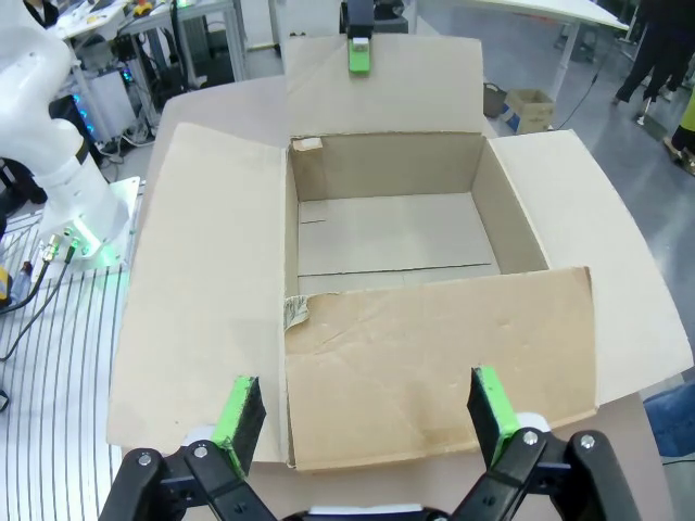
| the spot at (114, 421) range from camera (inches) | 8.9 |
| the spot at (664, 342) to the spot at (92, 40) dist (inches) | 99.6 |
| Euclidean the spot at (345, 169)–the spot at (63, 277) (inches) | 22.9 |
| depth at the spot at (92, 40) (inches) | 61.9 |
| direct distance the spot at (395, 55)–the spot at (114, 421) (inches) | 17.8 |
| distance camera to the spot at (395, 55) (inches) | 16.0 |
